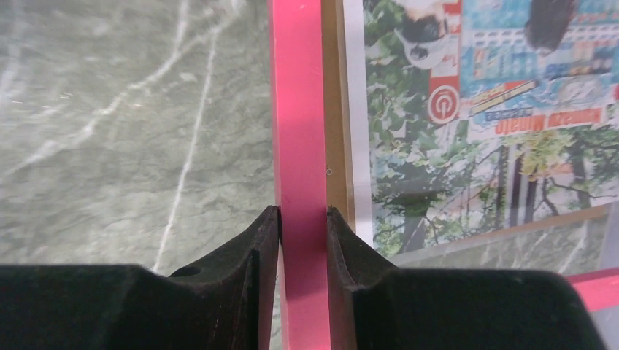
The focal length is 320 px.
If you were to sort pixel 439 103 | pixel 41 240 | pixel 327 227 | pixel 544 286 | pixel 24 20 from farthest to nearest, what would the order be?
1. pixel 439 103
2. pixel 41 240
3. pixel 24 20
4. pixel 327 227
5. pixel 544 286

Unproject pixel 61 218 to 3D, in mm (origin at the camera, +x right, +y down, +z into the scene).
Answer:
(-158, 28, 195)

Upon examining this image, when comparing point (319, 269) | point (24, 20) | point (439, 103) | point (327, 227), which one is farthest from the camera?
point (439, 103)

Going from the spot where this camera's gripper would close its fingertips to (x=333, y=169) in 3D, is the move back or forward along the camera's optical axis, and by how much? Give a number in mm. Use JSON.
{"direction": "forward", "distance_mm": 79}

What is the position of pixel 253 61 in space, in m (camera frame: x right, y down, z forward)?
(-0.039, -0.072, 0.202)

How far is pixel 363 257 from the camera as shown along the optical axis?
86mm

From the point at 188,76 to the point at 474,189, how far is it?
0.237m

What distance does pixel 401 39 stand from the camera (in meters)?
0.223

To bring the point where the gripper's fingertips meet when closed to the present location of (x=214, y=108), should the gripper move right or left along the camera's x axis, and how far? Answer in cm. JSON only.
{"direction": "left", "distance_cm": 5.9}

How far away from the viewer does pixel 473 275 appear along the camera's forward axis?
0.033 m

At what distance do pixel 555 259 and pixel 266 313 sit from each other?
1.145 feet

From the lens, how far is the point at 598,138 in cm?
29.8

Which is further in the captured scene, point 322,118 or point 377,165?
point 377,165

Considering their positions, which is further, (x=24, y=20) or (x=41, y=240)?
(x=41, y=240)

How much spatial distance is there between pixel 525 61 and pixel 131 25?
0.939 feet

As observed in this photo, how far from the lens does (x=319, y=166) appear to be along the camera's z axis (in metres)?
0.137

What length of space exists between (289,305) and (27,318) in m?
0.118

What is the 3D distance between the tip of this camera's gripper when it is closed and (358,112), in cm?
10.4

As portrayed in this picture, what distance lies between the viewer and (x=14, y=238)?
191 mm

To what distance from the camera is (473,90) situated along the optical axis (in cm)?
24.6

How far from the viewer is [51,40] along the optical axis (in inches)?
6.77

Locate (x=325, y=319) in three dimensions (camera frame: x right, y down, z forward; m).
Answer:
(0.005, 0.065, 0.142)

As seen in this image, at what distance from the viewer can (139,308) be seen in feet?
0.119

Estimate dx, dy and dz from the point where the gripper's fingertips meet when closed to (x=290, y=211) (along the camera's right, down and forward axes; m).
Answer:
(-0.005, -0.003, -0.013)

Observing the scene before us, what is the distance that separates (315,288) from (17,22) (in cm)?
20.7

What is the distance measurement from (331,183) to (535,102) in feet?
0.628

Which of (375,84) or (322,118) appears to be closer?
(322,118)
